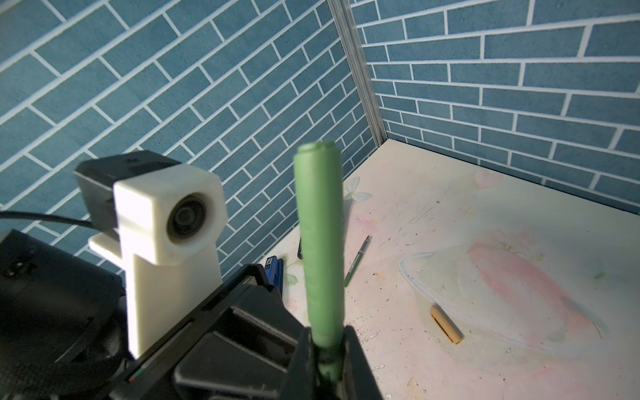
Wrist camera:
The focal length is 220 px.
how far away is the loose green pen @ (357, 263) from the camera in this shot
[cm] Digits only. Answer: 50.2
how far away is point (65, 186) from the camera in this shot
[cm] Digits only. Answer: 41.0
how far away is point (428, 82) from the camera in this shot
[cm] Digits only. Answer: 49.1
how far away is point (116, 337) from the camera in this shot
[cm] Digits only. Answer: 12.6
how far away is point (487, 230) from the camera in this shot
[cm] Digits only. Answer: 42.5
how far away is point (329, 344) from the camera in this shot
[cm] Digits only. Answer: 8.0
